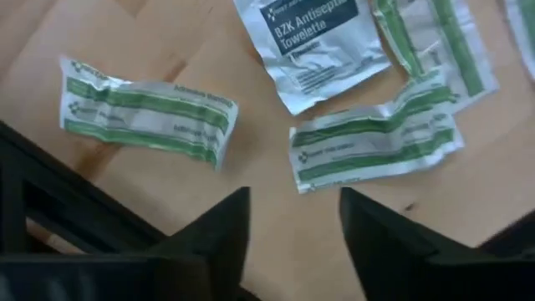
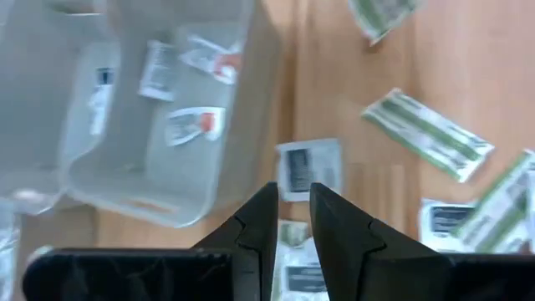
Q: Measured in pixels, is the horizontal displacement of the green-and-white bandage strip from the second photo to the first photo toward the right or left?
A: left
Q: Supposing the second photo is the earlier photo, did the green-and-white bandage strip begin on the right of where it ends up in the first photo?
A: yes
